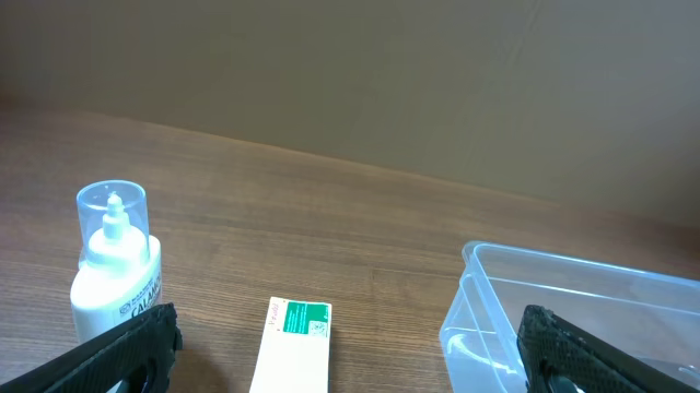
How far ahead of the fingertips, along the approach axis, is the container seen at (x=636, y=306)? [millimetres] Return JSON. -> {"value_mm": 176}
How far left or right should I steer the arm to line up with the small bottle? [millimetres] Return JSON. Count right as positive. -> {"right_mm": -124}
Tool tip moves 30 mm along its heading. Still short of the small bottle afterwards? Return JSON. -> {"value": true}
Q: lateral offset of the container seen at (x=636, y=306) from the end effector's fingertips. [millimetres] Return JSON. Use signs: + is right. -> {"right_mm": 262}
